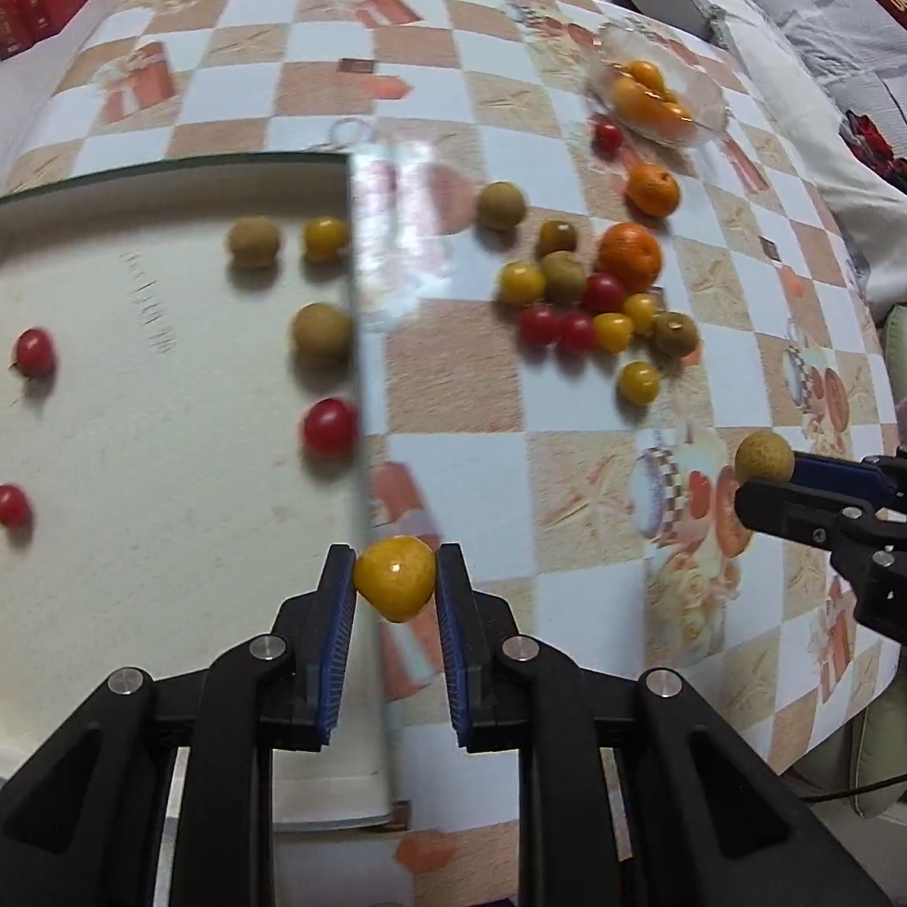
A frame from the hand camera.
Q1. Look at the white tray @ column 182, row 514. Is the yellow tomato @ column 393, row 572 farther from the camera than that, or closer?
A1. Closer.

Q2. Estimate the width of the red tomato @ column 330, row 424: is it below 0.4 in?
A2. Nope.

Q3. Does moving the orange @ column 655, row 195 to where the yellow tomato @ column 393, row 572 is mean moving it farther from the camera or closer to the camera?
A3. Closer.

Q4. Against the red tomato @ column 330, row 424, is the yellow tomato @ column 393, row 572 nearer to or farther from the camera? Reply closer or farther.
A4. Closer.

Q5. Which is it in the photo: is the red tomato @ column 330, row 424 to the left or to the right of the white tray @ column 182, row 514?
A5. Right.

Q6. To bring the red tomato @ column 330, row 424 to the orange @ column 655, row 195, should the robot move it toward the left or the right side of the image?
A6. Right.

